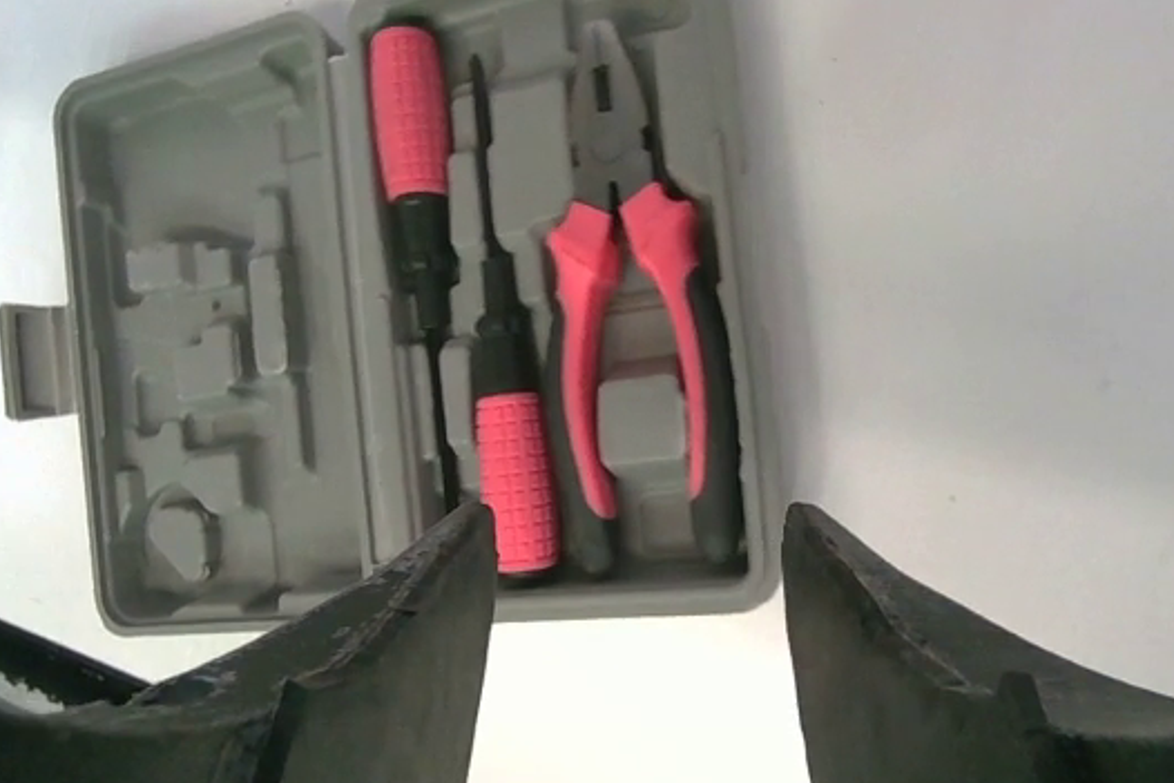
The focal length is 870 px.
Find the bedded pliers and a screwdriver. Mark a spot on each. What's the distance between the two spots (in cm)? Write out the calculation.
Bedded pliers: at (612, 186), depth ≈ 25.2 cm
Screwdriver: at (518, 491), depth ≈ 25.6 cm
Offset across the image ≈ 9.3 cm
Depth offset = 25.6 - 25.2 = 0.4 cm
Straight-line distance = √(offset across the image² + depth offset²) = √(9.3² + 0.4²) = 9.3 cm
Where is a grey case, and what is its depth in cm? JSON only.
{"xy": [231, 364], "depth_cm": 29.9}
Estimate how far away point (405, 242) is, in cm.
27.4
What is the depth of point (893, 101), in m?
0.246
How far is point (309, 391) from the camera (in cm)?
30.4
